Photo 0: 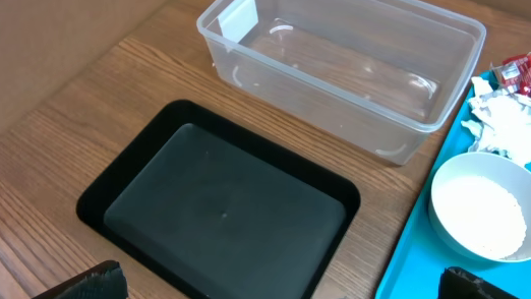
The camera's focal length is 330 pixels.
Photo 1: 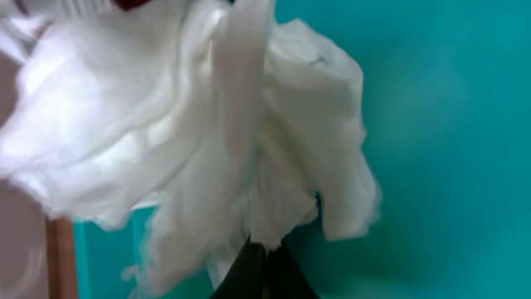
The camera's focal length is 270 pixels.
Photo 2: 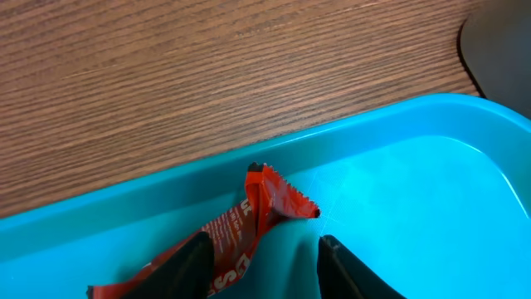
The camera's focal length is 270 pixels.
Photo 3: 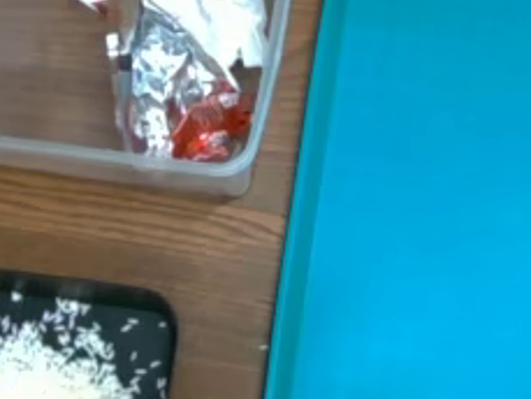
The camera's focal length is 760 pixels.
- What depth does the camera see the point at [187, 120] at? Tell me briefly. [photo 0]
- Depth: 45.5 cm.
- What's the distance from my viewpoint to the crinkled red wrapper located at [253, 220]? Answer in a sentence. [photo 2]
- I'd estimate 9.3 cm.
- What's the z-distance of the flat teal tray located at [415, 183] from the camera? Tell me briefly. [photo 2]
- About 12.3 cm from the camera.
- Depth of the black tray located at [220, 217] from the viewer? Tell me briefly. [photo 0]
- 38.7 cm or so.
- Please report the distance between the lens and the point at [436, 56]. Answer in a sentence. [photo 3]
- I'd say 50.0 cm.
